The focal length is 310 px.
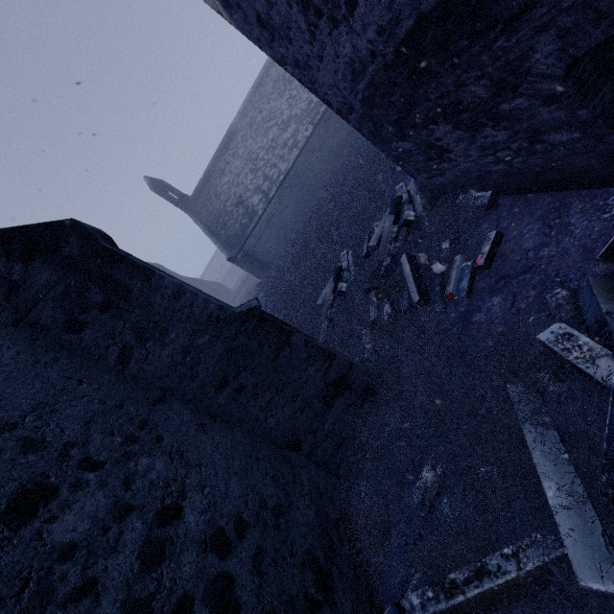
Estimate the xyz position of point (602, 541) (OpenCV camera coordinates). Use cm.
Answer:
(147, 117, 153)

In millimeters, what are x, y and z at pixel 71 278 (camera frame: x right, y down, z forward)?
(-2194, -264, 2859)

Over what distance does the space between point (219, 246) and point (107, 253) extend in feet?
76.5

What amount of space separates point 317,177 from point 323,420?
22697mm

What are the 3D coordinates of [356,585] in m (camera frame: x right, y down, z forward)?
(0.42, 2.35, 2.59)

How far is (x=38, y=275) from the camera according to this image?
2.76 m

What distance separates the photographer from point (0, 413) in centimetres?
209

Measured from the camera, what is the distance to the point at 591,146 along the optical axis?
2693 mm

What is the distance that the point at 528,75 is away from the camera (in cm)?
243

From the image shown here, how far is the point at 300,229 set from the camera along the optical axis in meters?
18.0

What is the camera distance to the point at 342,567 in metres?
2.65

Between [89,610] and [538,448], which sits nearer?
[89,610]

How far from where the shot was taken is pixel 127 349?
3.02m

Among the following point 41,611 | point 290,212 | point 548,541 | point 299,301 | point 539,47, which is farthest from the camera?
point 290,212

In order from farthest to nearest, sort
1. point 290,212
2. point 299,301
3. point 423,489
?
point 290,212, point 299,301, point 423,489

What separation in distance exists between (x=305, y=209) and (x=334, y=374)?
72.4 ft

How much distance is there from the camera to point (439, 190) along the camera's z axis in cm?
548

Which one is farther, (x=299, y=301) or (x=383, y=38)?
(x=299, y=301)

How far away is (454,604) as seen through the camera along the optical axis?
1.82 metres

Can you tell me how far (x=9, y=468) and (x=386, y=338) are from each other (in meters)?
3.93

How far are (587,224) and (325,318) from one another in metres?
4.36

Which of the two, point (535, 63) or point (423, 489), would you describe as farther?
point (423, 489)

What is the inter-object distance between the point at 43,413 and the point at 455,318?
391cm
